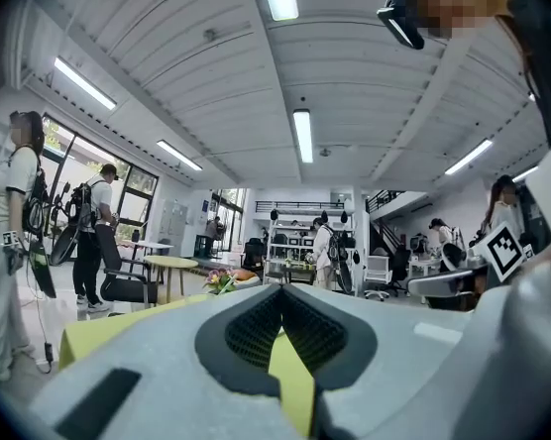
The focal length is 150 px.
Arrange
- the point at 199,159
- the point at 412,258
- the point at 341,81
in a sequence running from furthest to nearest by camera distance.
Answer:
1. the point at 199,159
2. the point at 412,258
3. the point at 341,81

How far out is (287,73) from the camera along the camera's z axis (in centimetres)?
127.2

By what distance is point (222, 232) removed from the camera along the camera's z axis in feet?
15.514

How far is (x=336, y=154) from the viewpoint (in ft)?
8.966

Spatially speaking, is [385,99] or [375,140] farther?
[375,140]

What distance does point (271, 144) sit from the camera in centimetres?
265.0

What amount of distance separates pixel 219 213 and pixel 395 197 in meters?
6.037

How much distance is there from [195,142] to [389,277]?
465.6 centimetres

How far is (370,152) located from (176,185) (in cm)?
521.4

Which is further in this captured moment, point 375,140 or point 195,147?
point 195,147

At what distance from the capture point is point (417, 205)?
3.872 m

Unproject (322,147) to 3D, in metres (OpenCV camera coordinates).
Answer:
(0.903, -1.397, 2.597)

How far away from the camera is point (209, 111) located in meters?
1.884

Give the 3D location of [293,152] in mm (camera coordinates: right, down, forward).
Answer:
(341, -1274, 2620)

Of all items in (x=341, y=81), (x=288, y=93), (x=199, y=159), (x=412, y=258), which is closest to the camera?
(x=341, y=81)

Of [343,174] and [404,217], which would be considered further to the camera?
[404,217]

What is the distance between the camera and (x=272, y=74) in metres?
1.140

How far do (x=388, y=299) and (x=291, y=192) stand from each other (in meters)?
3.957

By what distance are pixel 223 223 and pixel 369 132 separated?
14.850ft

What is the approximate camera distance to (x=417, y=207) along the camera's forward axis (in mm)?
3895

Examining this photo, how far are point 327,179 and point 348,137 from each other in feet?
5.199

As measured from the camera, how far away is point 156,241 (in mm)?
3273

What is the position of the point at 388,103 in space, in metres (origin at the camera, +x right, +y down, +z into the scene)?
(1.526, -1.549, 1.361)
